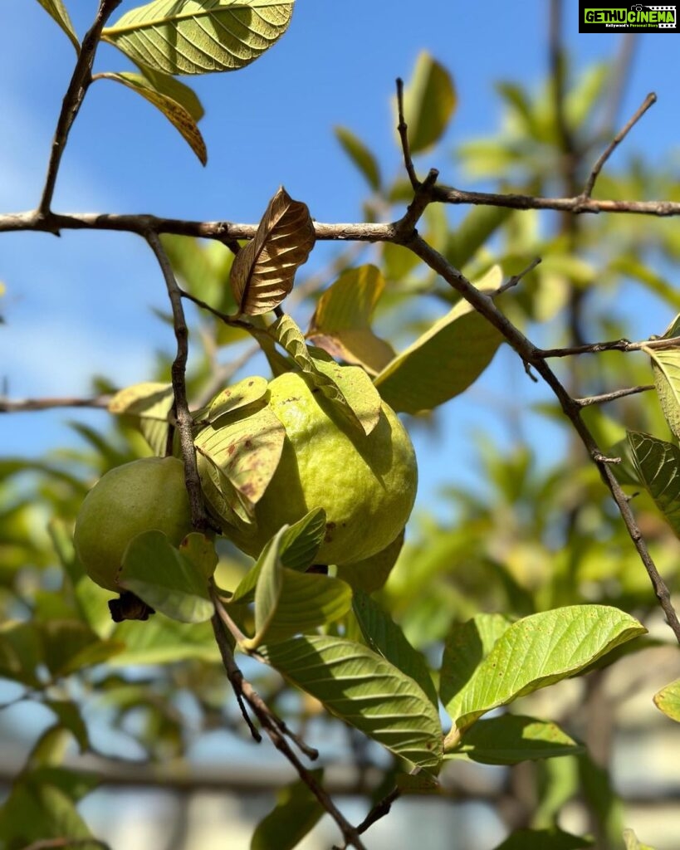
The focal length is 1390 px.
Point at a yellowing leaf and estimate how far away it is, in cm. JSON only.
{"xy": [441, 359], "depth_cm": 61.4}
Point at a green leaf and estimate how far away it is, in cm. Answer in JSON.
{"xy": [540, 657], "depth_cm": 51.0}
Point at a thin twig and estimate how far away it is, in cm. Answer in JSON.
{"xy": [182, 388], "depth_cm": 50.8}
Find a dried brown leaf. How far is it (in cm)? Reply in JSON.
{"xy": [272, 255], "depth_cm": 53.7}
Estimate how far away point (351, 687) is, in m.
0.46
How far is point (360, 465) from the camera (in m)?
0.51
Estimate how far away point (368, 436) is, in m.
0.52
